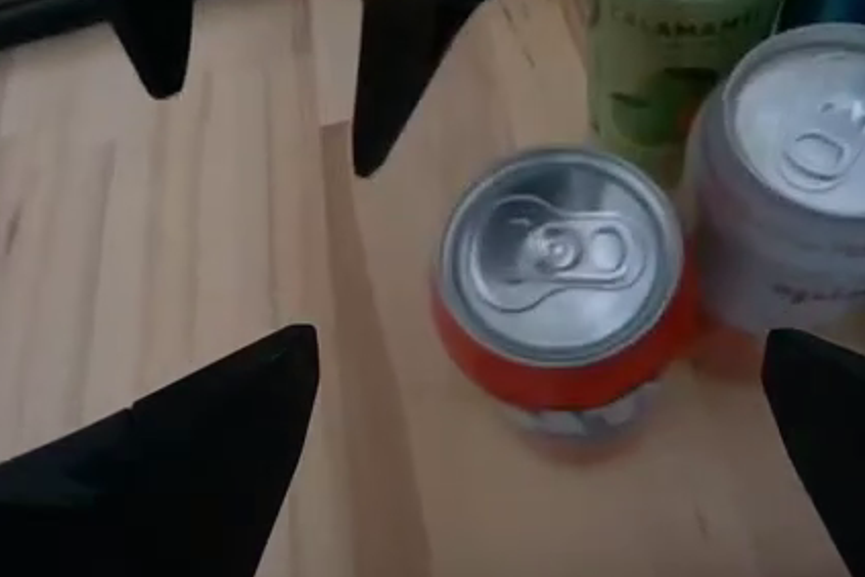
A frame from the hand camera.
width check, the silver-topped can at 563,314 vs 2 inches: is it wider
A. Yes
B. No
A

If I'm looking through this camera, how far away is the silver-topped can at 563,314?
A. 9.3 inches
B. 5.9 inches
B

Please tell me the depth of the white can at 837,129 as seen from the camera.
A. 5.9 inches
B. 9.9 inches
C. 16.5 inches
A

